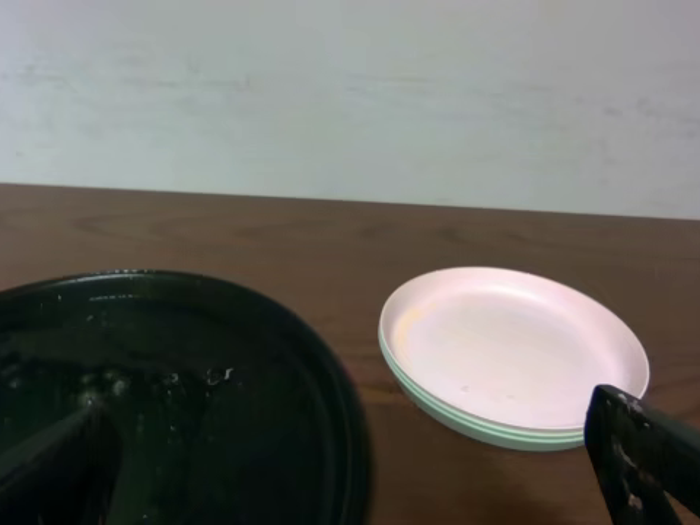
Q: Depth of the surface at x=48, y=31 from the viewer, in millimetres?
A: Around 521mm
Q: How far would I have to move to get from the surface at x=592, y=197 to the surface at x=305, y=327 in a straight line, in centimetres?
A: Around 44.1cm
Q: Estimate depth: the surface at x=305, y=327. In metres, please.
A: Around 0.365m
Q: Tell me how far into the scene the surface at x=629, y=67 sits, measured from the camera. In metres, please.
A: Around 0.532m
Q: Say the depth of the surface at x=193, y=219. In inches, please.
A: Around 21.7in
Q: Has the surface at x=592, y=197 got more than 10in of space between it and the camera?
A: Yep
